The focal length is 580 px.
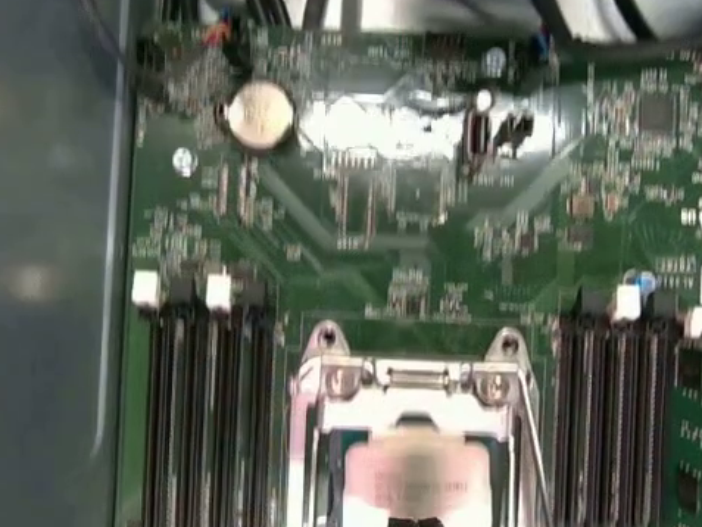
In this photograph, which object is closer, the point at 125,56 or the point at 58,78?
the point at 58,78

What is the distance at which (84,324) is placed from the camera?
0.164m

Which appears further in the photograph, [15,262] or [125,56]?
[125,56]

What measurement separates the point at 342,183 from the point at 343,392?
0.209 feet

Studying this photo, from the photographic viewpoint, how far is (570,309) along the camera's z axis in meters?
0.175

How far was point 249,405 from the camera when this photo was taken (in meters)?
0.176

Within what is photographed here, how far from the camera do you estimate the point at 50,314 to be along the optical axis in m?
0.148

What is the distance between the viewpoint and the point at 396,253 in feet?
0.589

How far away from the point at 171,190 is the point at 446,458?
0.381ft

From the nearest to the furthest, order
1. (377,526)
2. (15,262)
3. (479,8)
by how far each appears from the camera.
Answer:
(15,262) → (377,526) → (479,8)

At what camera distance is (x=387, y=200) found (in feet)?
0.594

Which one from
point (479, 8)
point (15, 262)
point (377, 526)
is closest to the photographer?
point (15, 262)

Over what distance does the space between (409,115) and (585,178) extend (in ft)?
0.190

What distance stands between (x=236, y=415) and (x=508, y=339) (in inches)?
3.40

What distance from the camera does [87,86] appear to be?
163 millimetres

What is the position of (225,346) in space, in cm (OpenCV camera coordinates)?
(-3.7, 2.5, 17.6)

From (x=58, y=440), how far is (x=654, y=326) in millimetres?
165

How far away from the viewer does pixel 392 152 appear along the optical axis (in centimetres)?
18.2

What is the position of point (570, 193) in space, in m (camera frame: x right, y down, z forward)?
(0.068, -0.022, 0.179)

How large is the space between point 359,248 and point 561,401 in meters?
0.077

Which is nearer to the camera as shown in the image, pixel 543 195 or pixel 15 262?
pixel 15 262

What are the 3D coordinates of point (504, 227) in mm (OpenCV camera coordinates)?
(47, -11, 179)

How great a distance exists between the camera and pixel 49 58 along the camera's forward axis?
0.145m
